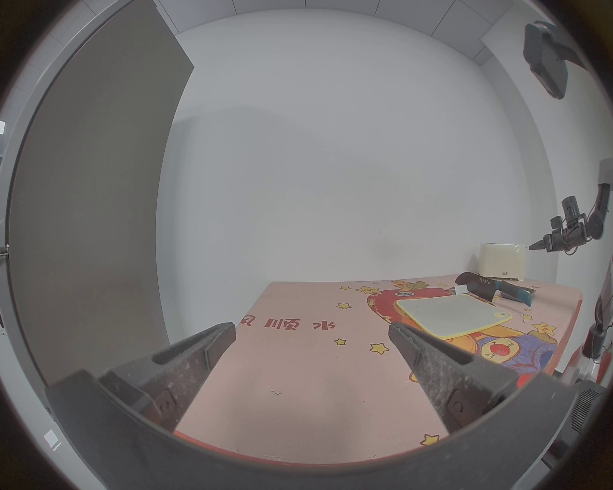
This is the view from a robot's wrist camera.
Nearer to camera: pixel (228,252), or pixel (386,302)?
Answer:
Pixel (386,302).
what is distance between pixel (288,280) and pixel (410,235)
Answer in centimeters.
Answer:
~55.3 cm.
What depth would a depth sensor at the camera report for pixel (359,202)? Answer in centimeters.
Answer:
~64.0 cm.
